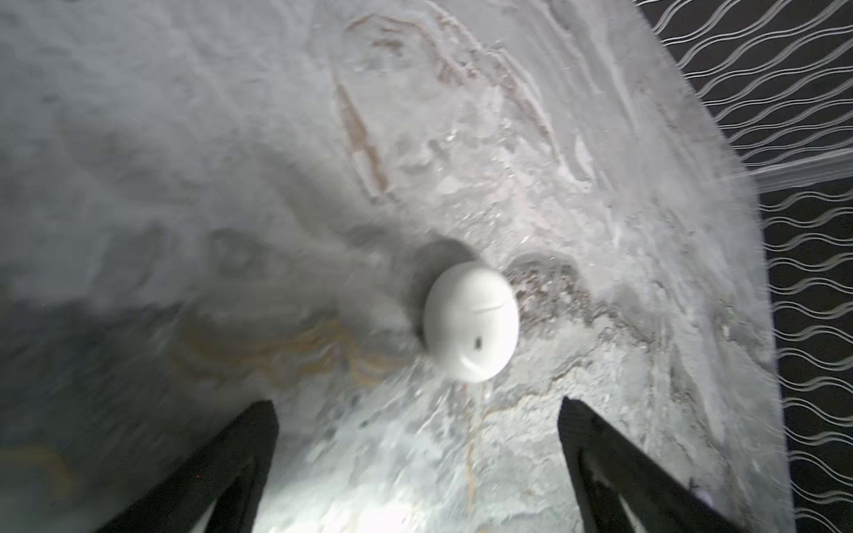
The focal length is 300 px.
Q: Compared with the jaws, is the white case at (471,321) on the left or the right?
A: right
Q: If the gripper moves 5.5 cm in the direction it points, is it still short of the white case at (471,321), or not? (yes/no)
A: no
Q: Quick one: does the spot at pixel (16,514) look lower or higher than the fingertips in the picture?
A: lower
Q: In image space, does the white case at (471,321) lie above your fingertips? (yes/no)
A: yes
